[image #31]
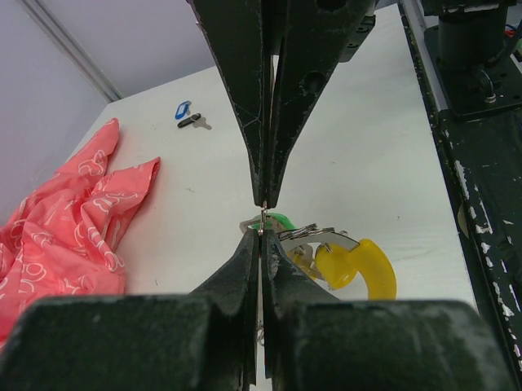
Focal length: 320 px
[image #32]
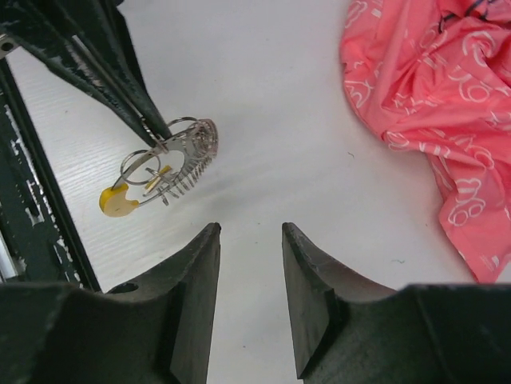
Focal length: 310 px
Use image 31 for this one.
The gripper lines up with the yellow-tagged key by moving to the right.
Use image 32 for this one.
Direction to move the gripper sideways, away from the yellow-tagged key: right.
